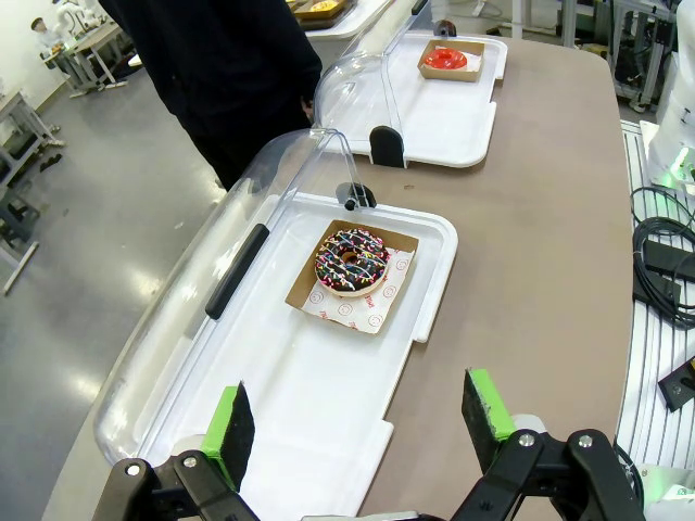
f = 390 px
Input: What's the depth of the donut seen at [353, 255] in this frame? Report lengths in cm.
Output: roughly 49.9 centimeters
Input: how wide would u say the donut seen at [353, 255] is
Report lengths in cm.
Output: roughly 9.1 centimeters
